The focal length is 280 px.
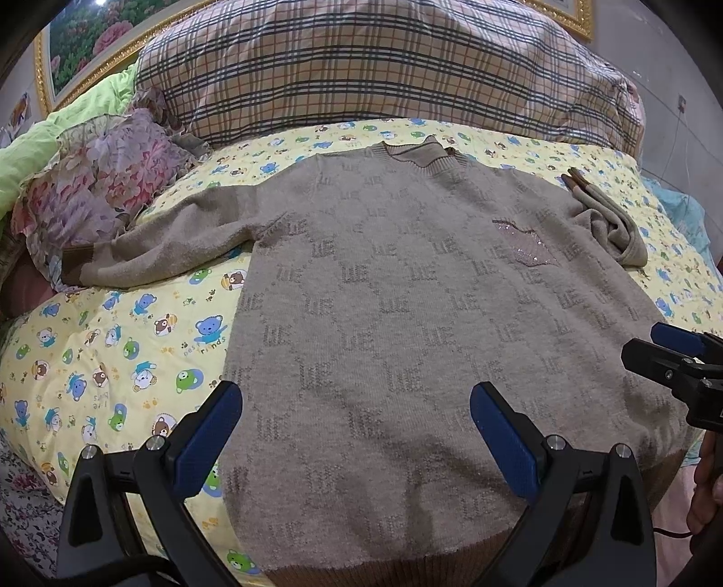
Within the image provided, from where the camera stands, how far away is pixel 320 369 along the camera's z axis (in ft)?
0.676

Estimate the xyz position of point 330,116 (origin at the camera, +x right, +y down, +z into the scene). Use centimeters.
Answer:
(-5.2, -39.1, 48.6)

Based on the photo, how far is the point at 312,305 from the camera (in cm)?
24.8

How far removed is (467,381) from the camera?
7.63 inches

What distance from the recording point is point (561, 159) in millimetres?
432

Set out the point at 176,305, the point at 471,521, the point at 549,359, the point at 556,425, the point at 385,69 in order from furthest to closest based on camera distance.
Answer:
1. the point at 385,69
2. the point at 176,305
3. the point at 549,359
4. the point at 556,425
5. the point at 471,521

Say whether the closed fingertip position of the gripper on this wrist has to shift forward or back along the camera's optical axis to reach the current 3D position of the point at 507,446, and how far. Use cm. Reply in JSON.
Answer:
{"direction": "back", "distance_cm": 5.7}

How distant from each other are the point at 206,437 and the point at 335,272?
0.213m

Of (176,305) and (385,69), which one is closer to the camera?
(176,305)

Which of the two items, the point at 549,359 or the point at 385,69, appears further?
the point at 385,69

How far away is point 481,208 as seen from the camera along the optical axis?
1.097 feet

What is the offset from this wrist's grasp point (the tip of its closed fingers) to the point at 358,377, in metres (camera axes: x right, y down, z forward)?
(0.002, 0.019, 0.070)

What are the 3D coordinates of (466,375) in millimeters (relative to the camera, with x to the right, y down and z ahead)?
(84, 55, 197)

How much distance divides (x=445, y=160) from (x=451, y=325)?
277mm

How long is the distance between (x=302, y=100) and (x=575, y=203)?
0.538 m

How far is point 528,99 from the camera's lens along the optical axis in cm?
41.7

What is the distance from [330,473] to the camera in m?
0.156

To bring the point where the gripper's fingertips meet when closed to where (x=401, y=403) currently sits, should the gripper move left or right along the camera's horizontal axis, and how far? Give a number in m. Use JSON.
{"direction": "right", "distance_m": 0.033}

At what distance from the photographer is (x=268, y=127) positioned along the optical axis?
0.490 meters

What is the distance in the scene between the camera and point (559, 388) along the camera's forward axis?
18.0 cm

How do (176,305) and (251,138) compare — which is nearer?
(176,305)

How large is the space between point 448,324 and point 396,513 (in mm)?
155

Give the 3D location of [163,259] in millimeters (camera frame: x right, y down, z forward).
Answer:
(-236, -54, 282)

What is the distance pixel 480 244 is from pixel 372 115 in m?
0.390

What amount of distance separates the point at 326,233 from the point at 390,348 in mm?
158

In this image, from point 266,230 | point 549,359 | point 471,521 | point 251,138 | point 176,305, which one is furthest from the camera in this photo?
point 251,138

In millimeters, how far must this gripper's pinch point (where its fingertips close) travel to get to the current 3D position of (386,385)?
74
